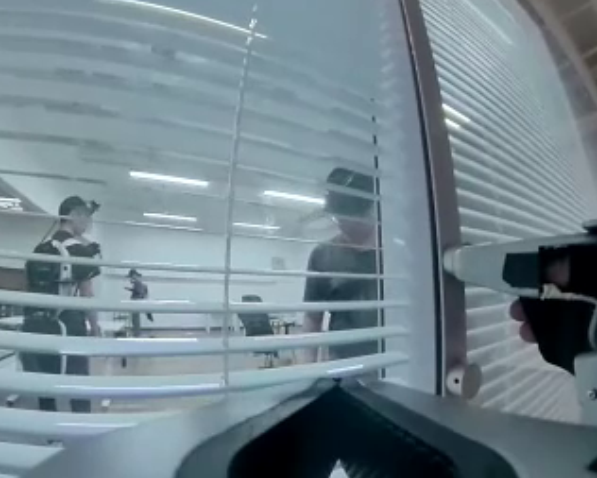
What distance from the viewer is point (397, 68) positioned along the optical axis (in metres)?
0.254

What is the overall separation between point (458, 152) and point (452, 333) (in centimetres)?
18.8

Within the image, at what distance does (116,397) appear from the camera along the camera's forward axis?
0.423ft

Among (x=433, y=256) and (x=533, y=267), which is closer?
(x=533, y=267)

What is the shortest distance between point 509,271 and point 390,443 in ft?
0.404

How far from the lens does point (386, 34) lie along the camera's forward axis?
0.266 m

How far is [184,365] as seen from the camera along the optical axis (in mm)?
153

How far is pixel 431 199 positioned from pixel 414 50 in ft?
0.563

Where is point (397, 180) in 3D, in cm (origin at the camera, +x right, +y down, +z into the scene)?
(8.5, -5.1, 23.4)

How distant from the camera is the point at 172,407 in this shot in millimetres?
142

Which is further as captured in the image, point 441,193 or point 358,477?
point 441,193

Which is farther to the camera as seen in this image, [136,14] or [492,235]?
[492,235]

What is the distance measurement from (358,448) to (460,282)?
0.575 ft

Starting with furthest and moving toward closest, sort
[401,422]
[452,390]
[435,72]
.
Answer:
[435,72]
[452,390]
[401,422]

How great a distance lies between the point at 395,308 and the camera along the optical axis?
211mm

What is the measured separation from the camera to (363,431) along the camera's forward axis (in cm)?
8.2

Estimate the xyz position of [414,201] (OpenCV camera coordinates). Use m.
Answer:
(0.098, -0.033, 0.228)

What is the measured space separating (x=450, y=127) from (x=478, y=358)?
242 millimetres

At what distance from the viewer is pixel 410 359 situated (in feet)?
0.676

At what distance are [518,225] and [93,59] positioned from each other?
459mm

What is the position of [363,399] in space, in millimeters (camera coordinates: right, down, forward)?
(20, 52, 83)

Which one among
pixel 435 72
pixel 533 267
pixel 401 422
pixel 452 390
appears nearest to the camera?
pixel 401 422

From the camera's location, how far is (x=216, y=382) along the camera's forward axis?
0.496 ft
